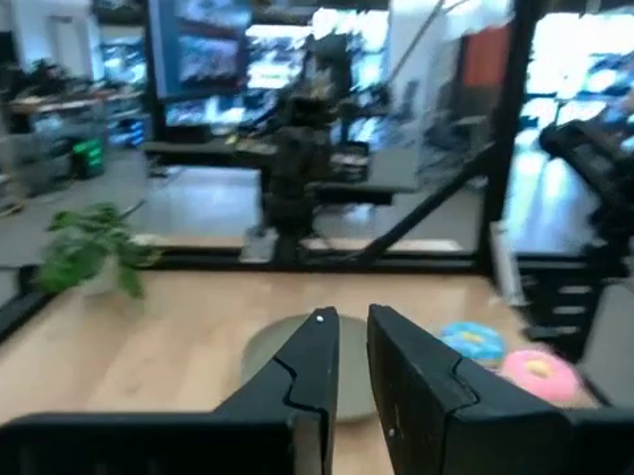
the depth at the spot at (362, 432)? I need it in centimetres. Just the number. 42.8
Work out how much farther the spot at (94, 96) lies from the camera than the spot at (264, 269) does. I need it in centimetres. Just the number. 396.9
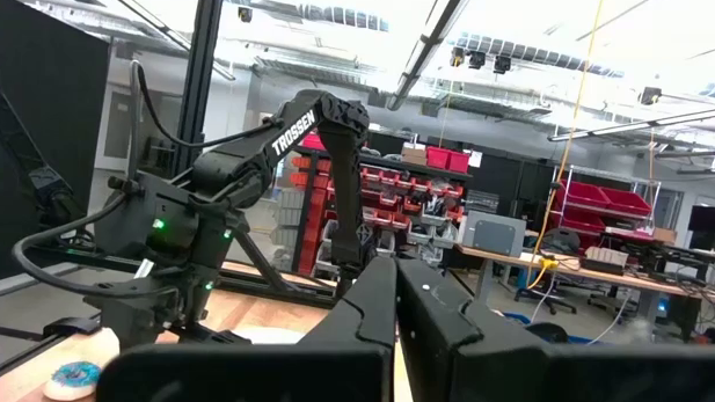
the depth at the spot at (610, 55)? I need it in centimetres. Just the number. 363.7
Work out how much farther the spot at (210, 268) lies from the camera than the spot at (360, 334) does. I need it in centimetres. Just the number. 32.8
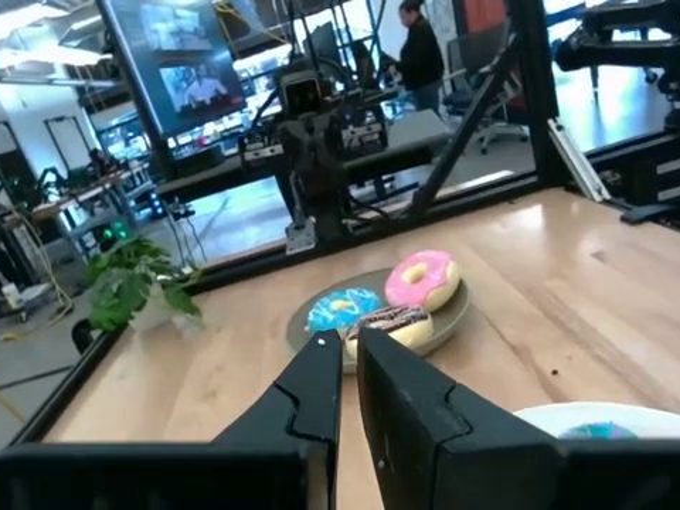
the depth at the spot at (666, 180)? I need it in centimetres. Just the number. 77.7
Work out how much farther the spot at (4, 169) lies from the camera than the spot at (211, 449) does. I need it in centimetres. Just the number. 385.3
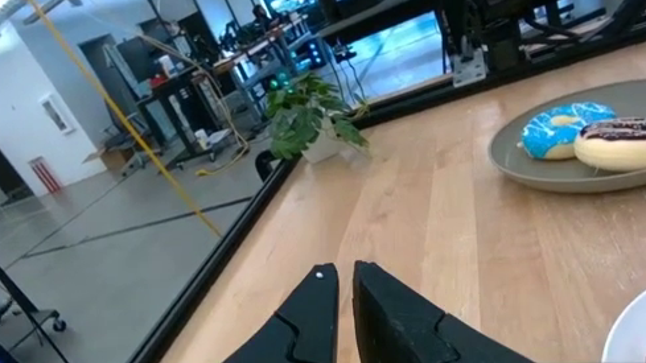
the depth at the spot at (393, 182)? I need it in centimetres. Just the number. 55.2
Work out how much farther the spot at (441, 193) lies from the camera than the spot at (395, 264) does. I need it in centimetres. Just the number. 8.0
